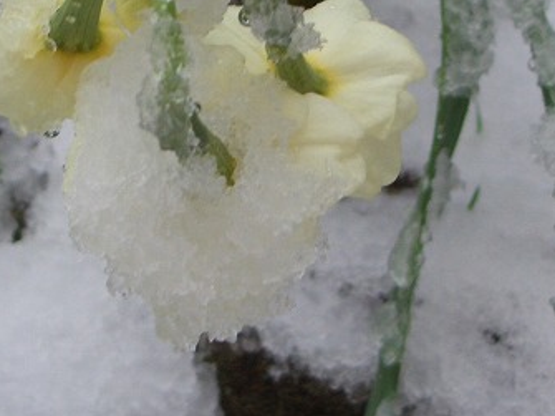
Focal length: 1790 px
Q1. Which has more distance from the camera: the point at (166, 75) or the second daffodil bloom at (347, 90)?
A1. The second daffodil bloom at (347, 90).

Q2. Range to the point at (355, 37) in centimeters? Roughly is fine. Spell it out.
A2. Thirty-five centimetres.

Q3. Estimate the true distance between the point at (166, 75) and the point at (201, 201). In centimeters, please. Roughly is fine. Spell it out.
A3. Three centimetres.

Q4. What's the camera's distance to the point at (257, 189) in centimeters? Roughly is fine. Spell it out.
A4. Thirty-one centimetres.

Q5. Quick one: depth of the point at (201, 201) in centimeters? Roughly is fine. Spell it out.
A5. Thirty-one centimetres.

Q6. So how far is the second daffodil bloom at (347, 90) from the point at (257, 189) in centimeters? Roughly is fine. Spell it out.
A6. Four centimetres.

